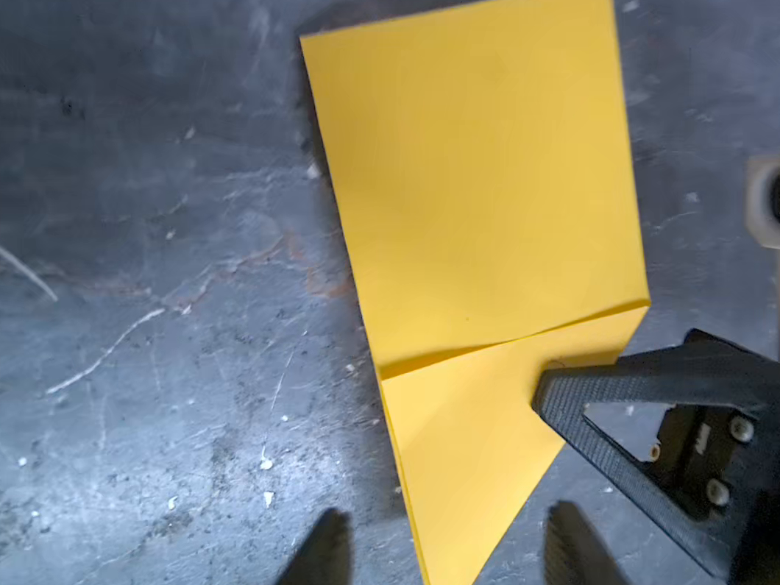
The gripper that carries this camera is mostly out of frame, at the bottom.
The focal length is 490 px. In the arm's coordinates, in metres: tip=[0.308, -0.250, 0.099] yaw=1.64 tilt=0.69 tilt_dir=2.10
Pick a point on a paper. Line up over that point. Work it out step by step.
Paper: pixel (470, 102)
Spot straight below the gripper: (277, 377)
Gap right in the picture ≈ 0.055 m
Gap up in the picture ≈ 0.084 m
Picture right, in the arm's axes = (cos(yaw), sin(yaw)) = (cos(1.64), sin(1.64)) = (-0.069, 0.998)
Picture up, in the arm's axes = (-sin(yaw), cos(yaw)) = (-0.998, -0.069)
Move = gap right * picture right + gap up * picture up = 0.055 * (-0.069, 0.998) + 0.084 * (-0.998, -0.069) = (-0.088, 0.049) m
New position = tip + move = (0.308, -0.250) + (-0.088, 0.049) = (0.220, -0.201) m
Distance to move = sqrt((-0.088)^2 + 0.049^2) = 0.101 m
Lined up already (within 0.02 m)? 0.101 >= 0.02, so no
